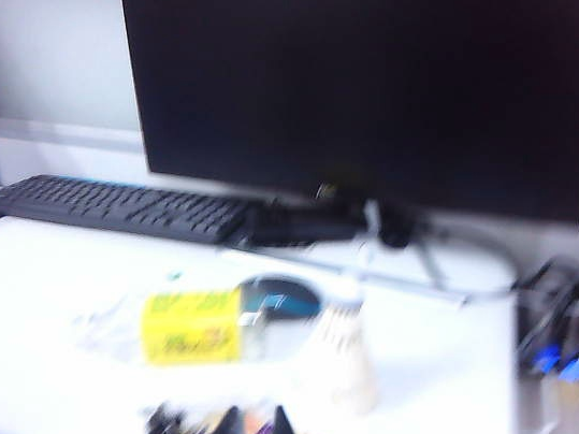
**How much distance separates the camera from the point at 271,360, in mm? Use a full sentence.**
The point at 271,360 is at a depth of 449 mm.

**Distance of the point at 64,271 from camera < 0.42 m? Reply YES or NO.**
NO

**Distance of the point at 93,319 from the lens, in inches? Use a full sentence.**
Looking through the camera, the point at 93,319 is about 20.4 in away.

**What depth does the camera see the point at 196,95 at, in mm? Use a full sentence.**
From the viewpoint of this photo, the point at 196,95 is 615 mm away.

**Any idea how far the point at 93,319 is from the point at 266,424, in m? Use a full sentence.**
In the real scene, the point at 93,319 and the point at 266,424 are separated by 0.241 m, point to point.

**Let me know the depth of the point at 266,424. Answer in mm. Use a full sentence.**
The distance from the camera to the point at 266,424 is 374 mm.

